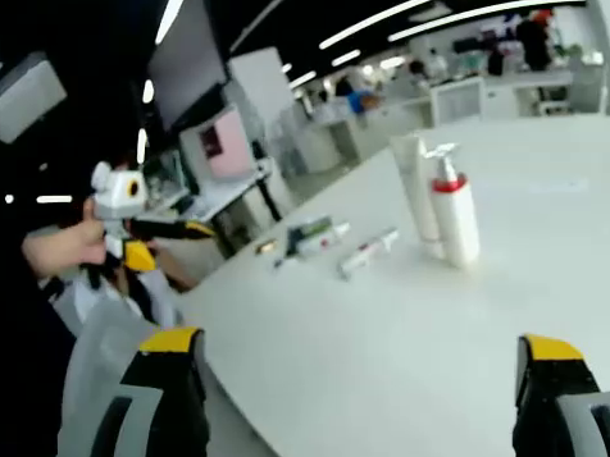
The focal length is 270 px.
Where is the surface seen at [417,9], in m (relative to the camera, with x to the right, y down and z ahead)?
(1.913, -4.241, 3.637)

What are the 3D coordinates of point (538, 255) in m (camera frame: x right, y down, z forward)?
(0.303, 0.043, 0.260)

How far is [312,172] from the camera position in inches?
167.34

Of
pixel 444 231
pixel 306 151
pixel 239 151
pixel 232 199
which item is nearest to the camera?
pixel 444 231

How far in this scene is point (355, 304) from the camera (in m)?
0.372

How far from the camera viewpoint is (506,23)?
265.9cm

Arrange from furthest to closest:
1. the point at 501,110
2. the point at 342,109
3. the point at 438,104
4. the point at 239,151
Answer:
the point at 342,109, the point at 501,110, the point at 438,104, the point at 239,151

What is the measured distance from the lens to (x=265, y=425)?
9.92 inches

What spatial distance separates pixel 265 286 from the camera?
0.525 m

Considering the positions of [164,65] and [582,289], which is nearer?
[582,289]

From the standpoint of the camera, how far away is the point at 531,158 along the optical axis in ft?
1.528

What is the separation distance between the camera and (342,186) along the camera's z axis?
2.790 feet

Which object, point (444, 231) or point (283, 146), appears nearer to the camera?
point (444, 231)

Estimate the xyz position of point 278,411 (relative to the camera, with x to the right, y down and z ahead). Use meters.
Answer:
(-0.042, 0.212, 0.265)

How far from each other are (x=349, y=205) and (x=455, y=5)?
5.310 metres

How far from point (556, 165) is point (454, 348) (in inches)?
19.36

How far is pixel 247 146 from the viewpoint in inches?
32.61

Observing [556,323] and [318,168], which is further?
[318,168]

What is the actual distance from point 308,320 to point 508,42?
5.217 metres

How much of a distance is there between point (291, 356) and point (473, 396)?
230mm

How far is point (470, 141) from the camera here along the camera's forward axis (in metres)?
0.731

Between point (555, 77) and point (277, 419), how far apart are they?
3.028 m

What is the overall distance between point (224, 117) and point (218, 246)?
1.352m
